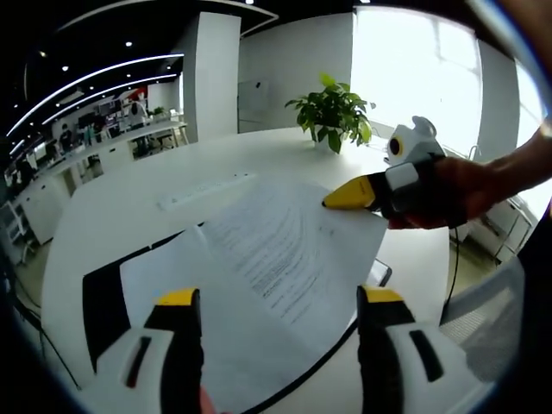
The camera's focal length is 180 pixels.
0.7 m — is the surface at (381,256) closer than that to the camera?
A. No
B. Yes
B
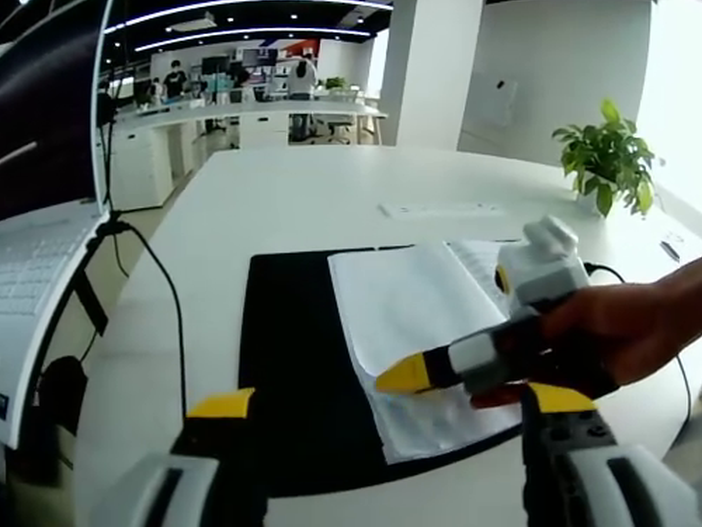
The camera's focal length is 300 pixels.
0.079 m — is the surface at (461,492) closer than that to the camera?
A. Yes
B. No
B
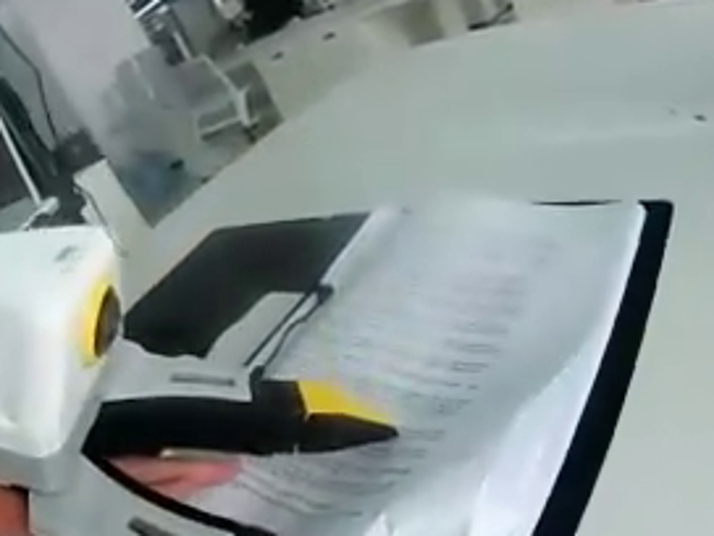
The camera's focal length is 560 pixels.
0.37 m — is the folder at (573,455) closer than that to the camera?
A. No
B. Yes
B
